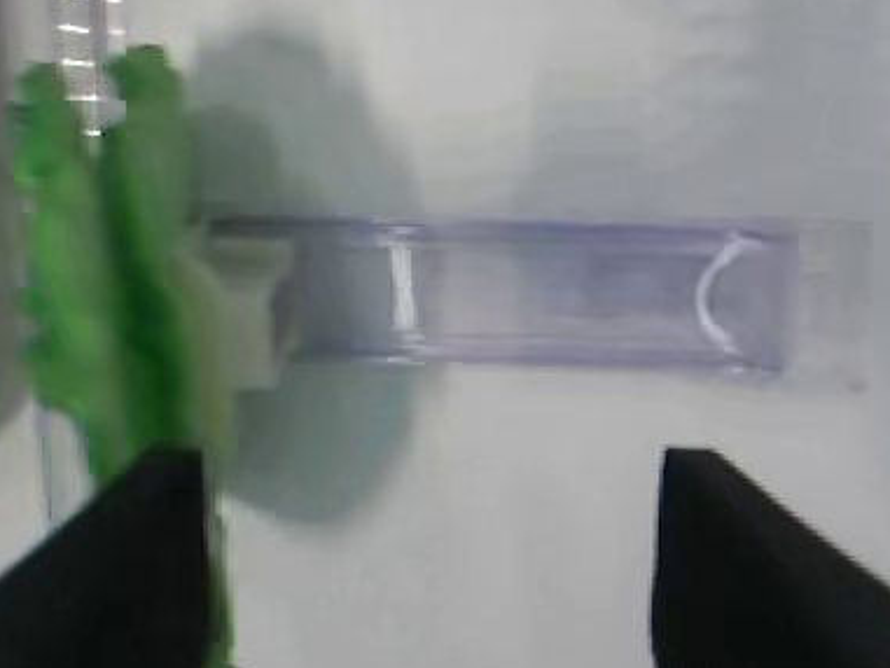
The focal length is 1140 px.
Q: What's the along-axis gap between the gripper tips and the lettuce near 120,325?
A: around 64mm
Q: Should the TCP slide left or right to align with the lettuce near 120,325?
A: left
